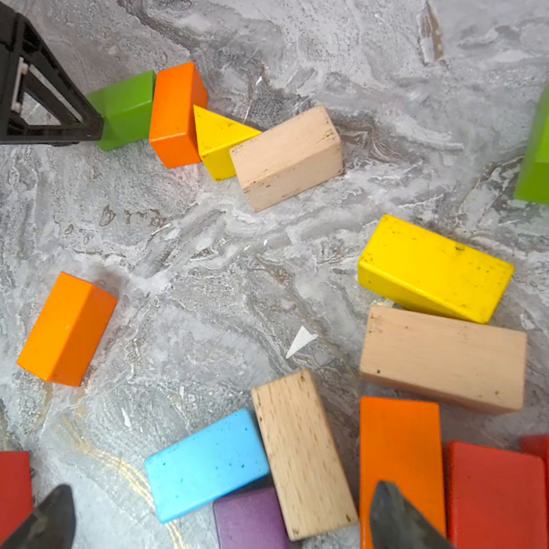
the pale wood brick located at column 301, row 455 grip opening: 29 millimeters.
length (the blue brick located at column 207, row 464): 58 millimeters.
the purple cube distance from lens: 163 millimeters.
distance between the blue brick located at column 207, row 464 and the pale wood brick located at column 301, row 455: 44 millimeters.
